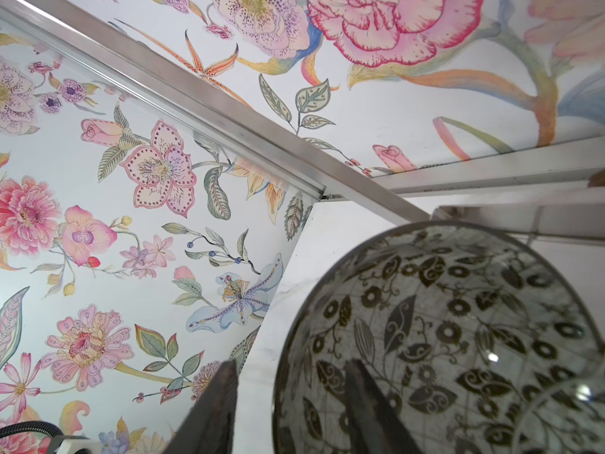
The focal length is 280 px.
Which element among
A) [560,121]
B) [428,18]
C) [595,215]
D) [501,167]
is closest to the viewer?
[595,215]

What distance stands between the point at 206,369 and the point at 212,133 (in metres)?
0.457

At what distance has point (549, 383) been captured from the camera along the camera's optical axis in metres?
0.112

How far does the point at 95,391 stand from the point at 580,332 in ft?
2.335

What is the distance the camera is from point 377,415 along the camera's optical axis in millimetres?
71

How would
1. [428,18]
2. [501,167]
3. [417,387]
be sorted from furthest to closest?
[501,167] → [428,18] → [417,387]

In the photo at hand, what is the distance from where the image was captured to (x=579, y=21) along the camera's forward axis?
0.142m

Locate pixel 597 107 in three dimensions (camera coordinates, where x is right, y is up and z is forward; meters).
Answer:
(0.178, 0.067, 0.177)

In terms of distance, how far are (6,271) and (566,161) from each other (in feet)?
2.525

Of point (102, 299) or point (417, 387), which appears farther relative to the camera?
point (102, 299)

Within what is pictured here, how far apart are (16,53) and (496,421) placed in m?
0.755

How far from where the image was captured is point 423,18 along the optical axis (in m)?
0.175

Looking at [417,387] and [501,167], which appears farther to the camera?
[501,167]

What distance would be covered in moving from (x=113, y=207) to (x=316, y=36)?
485 mm

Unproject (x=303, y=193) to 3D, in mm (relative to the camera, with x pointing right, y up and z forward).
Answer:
(1, 71, 627)

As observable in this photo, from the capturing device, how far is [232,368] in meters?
0.092

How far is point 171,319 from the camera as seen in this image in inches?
22.32

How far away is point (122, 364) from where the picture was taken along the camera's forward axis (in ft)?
1.789

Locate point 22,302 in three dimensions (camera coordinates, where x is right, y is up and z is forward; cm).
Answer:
(-51.0, -12.9, 48.6)

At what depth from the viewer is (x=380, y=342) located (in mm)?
139

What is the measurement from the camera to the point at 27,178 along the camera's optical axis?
0.472 m

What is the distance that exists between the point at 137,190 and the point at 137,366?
329 millimetres
